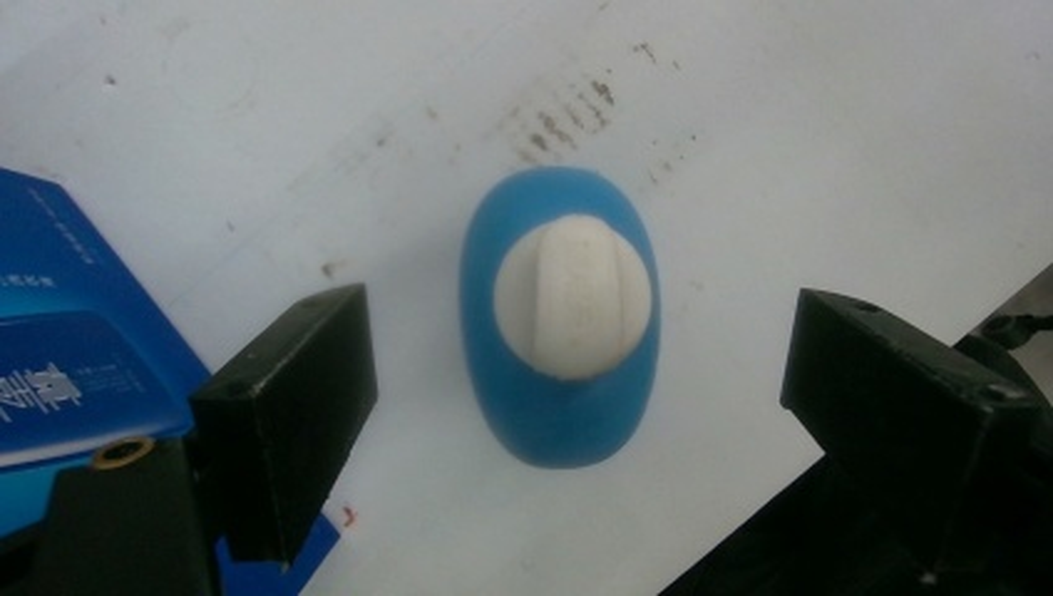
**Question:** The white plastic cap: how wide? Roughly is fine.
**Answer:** 3 centimeters or so.

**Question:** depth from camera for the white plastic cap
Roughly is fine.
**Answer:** Somewhere near 10 centimeters.

